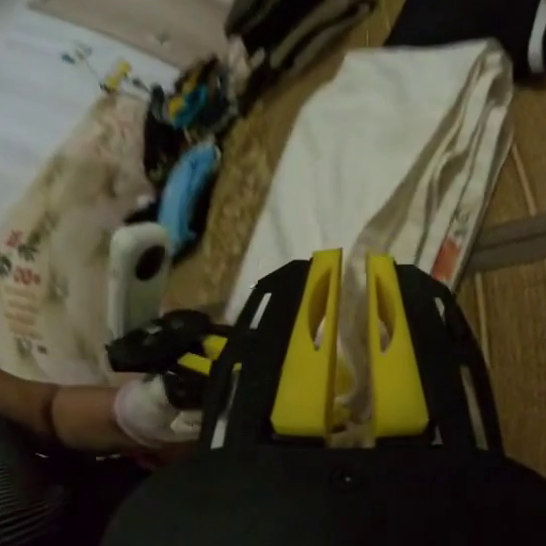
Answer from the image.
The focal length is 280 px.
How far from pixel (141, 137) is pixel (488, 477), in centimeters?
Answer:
About 191.8 cm.
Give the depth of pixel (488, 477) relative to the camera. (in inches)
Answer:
1.4 in.
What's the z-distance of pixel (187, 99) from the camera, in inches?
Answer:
It's 36.8 in away.
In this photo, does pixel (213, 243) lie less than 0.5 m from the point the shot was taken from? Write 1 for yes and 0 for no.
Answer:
0
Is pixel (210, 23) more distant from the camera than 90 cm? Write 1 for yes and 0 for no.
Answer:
1
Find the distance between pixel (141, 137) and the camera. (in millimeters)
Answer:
I'd estimate 1539 mm.
